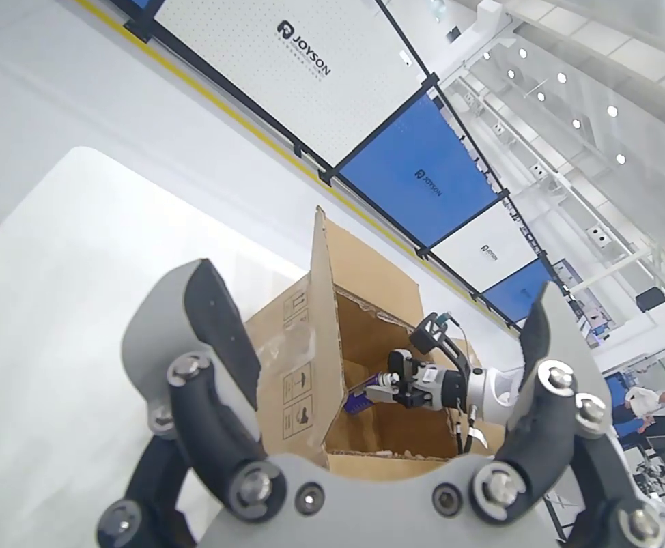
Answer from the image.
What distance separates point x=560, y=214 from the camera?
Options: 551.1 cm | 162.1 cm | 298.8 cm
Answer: 551.1 cm
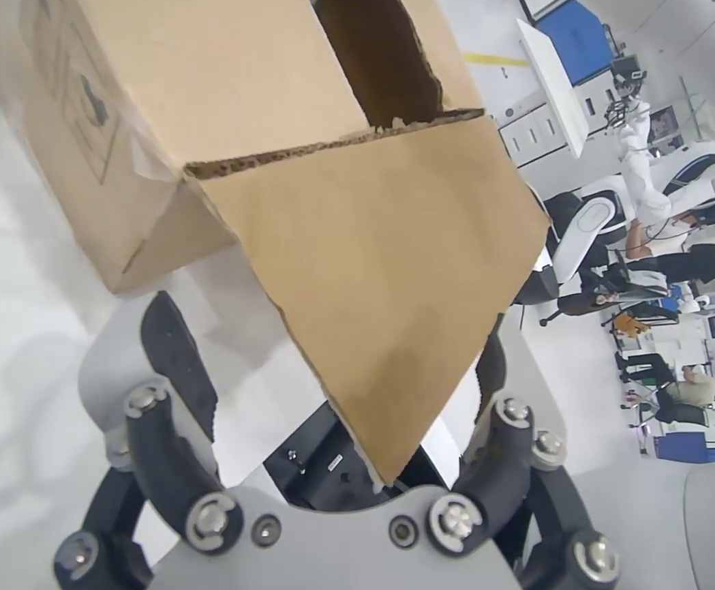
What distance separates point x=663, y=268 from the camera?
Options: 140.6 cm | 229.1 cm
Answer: 229.1 cm
